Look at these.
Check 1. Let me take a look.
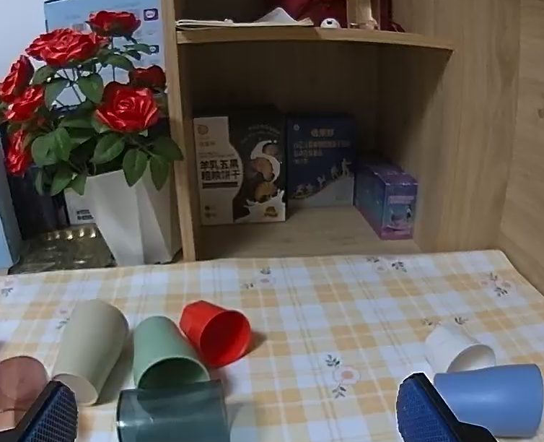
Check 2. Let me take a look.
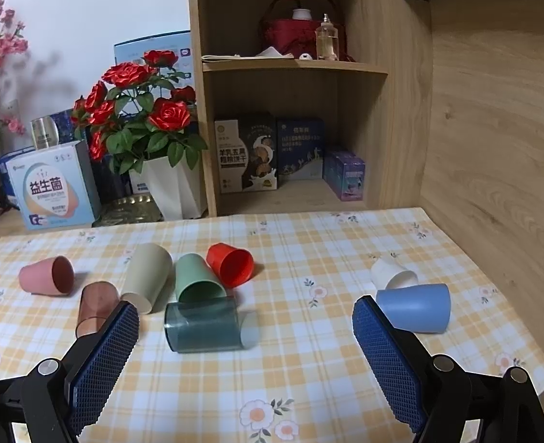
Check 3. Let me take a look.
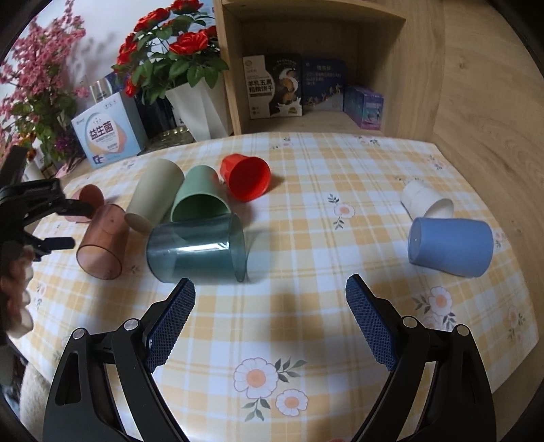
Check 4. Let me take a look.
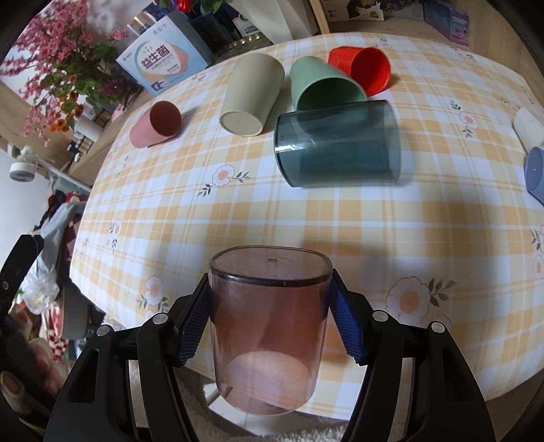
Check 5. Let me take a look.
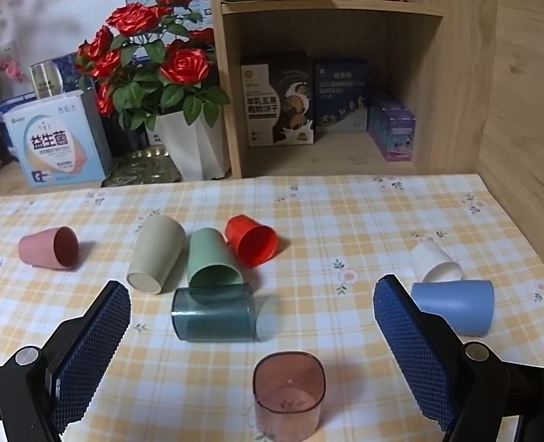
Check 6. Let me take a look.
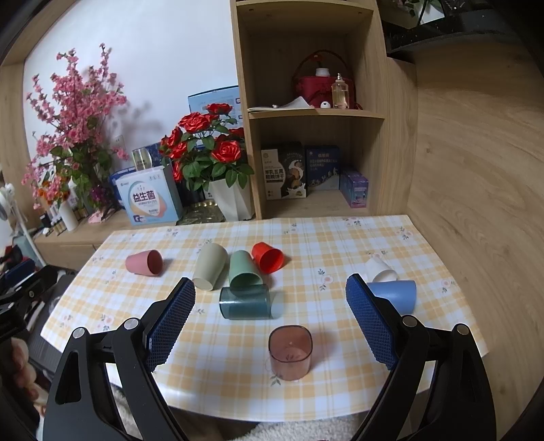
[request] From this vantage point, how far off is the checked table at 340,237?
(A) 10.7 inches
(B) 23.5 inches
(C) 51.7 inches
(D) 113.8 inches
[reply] B
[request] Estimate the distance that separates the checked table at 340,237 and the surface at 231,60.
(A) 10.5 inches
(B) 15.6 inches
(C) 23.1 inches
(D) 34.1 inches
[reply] D
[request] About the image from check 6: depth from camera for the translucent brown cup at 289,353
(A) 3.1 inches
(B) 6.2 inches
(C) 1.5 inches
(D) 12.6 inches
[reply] D
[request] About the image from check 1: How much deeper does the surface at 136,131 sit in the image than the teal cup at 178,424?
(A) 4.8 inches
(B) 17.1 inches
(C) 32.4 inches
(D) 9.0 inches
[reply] D
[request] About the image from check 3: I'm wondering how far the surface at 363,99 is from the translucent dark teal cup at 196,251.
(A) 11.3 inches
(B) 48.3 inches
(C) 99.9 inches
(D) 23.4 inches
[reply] D
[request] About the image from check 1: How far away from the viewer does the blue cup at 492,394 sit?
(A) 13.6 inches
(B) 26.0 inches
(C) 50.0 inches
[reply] A
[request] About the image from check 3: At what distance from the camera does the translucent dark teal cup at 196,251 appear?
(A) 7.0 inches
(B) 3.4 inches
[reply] A
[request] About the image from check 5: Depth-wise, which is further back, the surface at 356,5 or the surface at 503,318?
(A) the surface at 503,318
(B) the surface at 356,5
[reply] B
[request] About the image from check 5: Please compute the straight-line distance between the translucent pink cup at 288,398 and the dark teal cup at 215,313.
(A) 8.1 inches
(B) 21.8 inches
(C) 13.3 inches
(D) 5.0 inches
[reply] D
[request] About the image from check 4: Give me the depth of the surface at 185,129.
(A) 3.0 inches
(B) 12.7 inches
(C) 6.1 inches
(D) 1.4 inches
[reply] B
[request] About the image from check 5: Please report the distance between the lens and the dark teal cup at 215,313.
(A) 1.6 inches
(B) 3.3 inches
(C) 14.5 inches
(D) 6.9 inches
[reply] C
